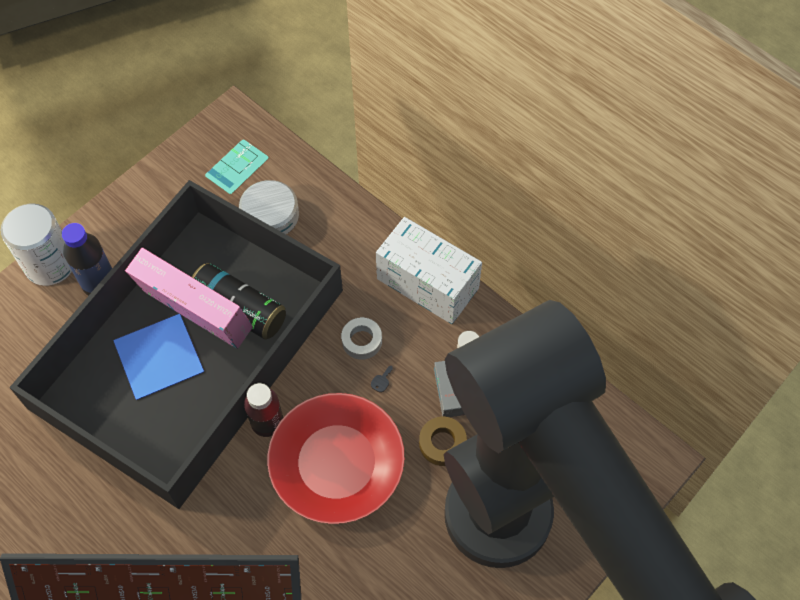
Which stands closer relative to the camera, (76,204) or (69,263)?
(69,263)

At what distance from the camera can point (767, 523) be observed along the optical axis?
2.343 metres

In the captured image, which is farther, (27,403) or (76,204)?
(76,204)

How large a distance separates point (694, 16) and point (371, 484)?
0.706 meters

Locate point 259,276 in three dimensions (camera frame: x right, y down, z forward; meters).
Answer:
(-0.202, -0.034, 1.575)

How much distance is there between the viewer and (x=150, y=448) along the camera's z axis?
4.776 feet

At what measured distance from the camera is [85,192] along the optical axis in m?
2.737

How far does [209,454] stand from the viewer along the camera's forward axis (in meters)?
1.418

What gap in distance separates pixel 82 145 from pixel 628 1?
1810mm

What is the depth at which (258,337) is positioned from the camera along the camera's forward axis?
5.020 ft

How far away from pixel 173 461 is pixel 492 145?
0.763 m

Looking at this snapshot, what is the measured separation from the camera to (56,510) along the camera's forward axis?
142.0 cm

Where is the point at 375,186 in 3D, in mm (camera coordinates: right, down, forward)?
(-51, -238, 2300)

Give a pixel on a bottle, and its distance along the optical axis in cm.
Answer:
(263,410), 140.0 cm

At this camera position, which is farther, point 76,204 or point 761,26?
point 761,26

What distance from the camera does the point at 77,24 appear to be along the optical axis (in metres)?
2.987

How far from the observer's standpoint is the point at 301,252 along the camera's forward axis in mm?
1524

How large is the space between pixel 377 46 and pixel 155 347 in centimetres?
69.1

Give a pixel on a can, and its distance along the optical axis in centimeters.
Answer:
[36,243], 147.8 centimeters
